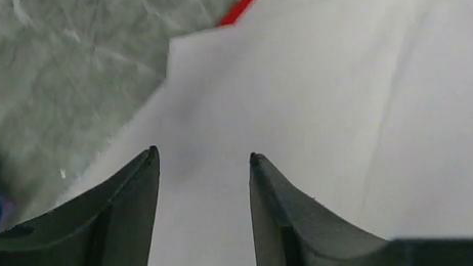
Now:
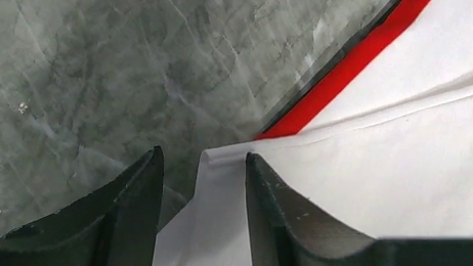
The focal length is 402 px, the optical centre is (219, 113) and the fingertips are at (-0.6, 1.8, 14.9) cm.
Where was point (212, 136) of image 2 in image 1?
[178, 35]
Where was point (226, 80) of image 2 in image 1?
out of view
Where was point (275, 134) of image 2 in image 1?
[221, 28]
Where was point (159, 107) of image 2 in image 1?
[142, 19]
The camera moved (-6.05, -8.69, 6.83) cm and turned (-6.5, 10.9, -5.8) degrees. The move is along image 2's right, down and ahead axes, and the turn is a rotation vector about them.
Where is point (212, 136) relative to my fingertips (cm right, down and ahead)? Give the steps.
In image 1: (178, 35)
Lens distortion: small
With the camera's turn undone = (178, 35) rotated by (6.5, -10.9, 5.8) degrees = (107, -26)
Parallax in y = -26 − 136 = -162 px
Pixels from centre = -26 − 113 = -139 px
Depth = (focal length × move down − pixels from centre × move ahead) / parallax = (402 × (-8.69) − (-139) × 6.83) / (-162) = (-3493.38 − (-949.37)) / (-162) = -2544.01 / (-162) = 15.7 cm
Right of the camera = (x − centre x) × depth / focal length = (212 − 219) × 15.7 / 402 = -0.3 cm
Down from the camera = (y − centre y) × depth / focal length = (136 − 113) × 15.7 / 402 = 0.9 cm
Offset = (right, down, depth) − fingertips = (-0.3, 0.9, 15.7) − (-0.6, 1.8, 14.9) = (0.3, -0.9, 0.8) cm
Between the fingers? maybe
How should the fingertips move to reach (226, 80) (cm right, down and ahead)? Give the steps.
In image 1: out of view, so can't triangulate
Depth by eye ≈ 15.8 cm
Right of the camera = (x − centre x) × depth / focal length = (226 − 219) × 15.8 / 402 = 0.3 cm
Down from the camera = (y − centre y) × depth / focal length = (80 − 113) × 15.8 / 402 = -1.3 cm
Offset = (right, down, depth) − fingertips = (0.3, -1.3, 15.8) − (-0.6, 1.8, 14.9) = (0.9, -3.1, 0.9) cm
Between the fingers? no
